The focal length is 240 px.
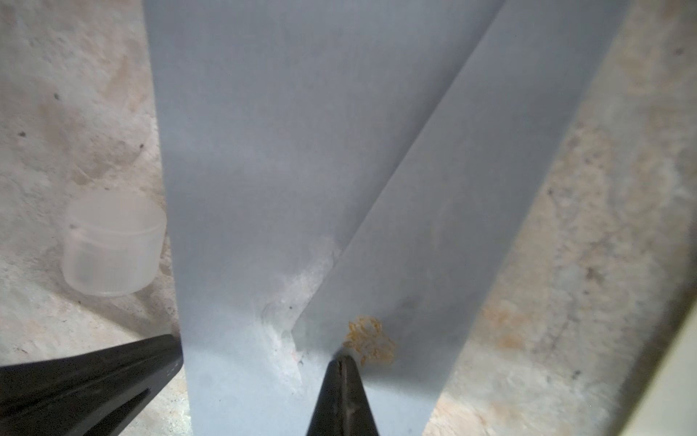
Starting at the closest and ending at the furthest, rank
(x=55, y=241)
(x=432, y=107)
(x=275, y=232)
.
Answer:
(x=432, y=107) → (x=275, y=232) → (x=55, y=241)

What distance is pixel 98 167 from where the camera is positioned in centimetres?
9.3

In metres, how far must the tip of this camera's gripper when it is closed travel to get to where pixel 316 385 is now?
0.013

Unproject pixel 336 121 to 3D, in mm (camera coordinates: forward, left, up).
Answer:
(68, 0, 29)

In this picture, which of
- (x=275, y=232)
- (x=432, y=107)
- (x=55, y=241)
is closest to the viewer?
(x=432, y=107)

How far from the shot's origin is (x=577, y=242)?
6.4 cm

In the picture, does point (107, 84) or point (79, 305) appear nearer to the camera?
point (107, 84)

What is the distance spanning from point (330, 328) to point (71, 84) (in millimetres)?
120

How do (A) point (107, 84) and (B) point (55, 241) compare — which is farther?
(B) point (55, 241)

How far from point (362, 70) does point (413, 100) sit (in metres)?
0.015

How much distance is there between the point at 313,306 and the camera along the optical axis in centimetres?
8.9

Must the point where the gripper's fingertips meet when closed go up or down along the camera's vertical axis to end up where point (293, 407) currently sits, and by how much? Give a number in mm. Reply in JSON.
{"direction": "down", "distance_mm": 23}

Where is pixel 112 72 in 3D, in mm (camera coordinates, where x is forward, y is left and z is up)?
(79, 72, 49)

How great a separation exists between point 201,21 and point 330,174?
2.05 inches

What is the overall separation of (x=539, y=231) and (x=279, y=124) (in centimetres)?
7.7

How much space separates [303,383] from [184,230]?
0.076 meters

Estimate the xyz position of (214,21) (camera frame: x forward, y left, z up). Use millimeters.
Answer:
(67, 33, 54)

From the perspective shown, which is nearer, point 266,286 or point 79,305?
point 266,286

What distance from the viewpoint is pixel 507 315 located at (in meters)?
0.075

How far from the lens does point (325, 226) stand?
7.9 centimetres

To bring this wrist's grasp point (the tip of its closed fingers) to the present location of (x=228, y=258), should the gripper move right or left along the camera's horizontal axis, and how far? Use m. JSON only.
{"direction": "left", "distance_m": 0.040}

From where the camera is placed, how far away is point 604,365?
0.238 feet

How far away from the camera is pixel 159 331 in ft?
0.386

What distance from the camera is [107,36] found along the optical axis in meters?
0.075

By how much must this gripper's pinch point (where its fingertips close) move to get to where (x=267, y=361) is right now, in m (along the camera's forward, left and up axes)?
(0.011, 0.029, 0.000)

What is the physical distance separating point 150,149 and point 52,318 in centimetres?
12.9

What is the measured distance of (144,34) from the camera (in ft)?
0.237
